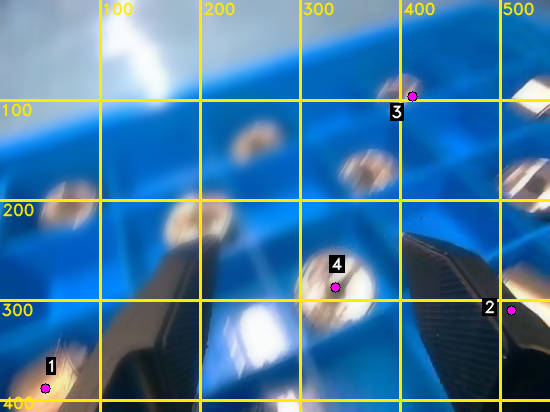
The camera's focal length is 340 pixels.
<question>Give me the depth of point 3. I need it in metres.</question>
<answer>0.225 metres</answer>
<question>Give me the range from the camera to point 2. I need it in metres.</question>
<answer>0.064 metres</answer>
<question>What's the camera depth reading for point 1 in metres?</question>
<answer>0.132 metres</answer>
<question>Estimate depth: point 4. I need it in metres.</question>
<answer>0.155 metres</answer>
